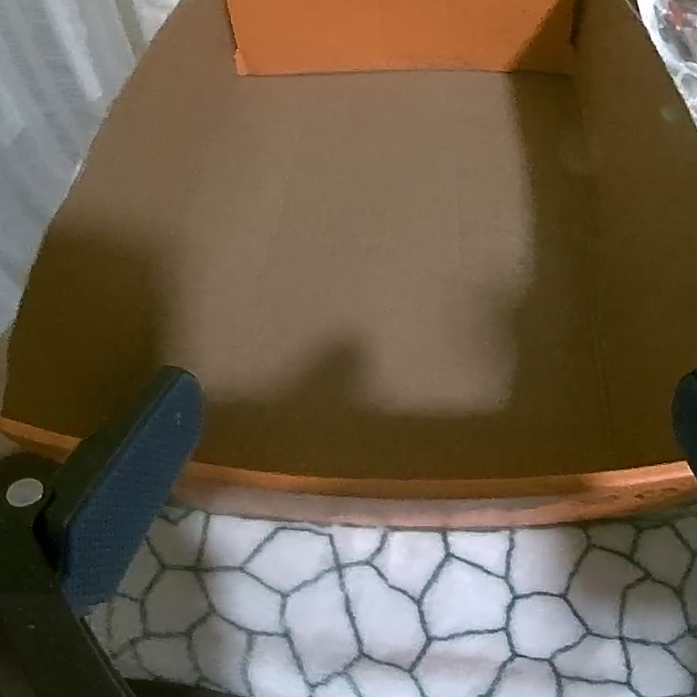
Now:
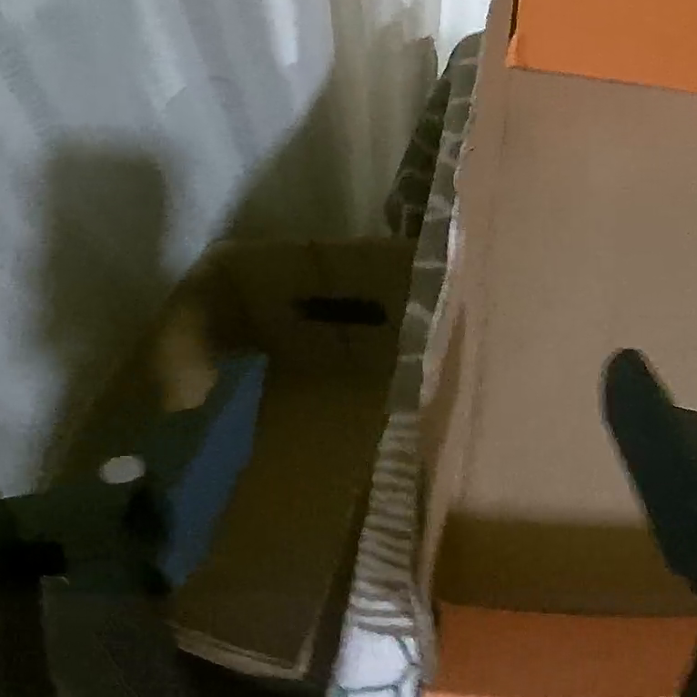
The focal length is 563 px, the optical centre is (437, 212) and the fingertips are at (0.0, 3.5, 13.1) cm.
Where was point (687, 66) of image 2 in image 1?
[387, 47]
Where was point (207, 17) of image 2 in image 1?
[30, 68]
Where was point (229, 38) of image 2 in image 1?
[44, 82]
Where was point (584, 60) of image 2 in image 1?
[298, 60]
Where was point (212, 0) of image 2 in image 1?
[30, 55]
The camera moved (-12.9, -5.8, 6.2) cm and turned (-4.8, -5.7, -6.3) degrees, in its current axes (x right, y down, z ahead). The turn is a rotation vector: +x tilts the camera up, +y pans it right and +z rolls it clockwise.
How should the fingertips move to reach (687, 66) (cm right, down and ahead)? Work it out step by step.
Match in image 1: (387, 47)
Lens distortion: too large to triangulate
Depth ≈ 29.2 cm
Right of the camera ≈ 14.3 cm
Down from the camera ≈ -8.3 cm
From the fingertips = (right, down, depth) - fingertips = (14.3, -8.3, 29.2) - (0.0, 3.5, 13.1) = (14.3, -11.8, 16.1) cm
Between the fingers? no
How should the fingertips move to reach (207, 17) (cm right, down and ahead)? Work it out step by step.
Match in image 1: (30, 68)
Lens distortion: too large to triangulate
Depth ≈ 29.2 cm
Right of the camera ≈ -13.3 cm
Down from the camera ≈ -11.2 cm
From the fingertips = (right, down, depth) - fingertips = (-13.3, -11.2, 29.2) - (0.0, 3.5, 13.1) = (-13.3, -14.7, 16.1) cm
Between the fingers? no
